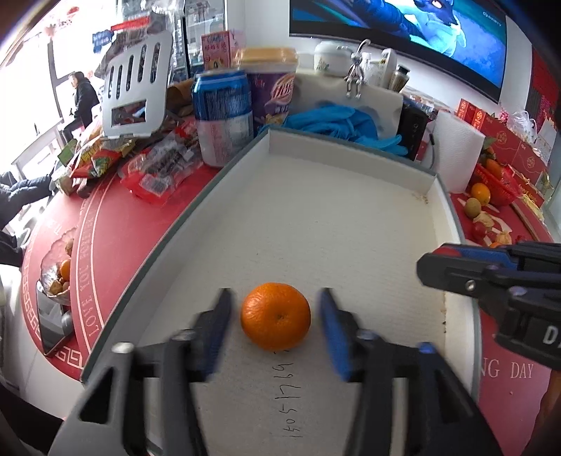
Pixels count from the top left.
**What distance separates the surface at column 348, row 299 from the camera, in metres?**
roughly 0.131 metres

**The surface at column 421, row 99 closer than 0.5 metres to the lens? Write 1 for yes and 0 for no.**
0

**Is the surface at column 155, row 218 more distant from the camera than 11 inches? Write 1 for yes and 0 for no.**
0

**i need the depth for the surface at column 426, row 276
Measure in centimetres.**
roughly 9.6 centimetres

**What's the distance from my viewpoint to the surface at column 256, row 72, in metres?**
roughly 0.181 metres

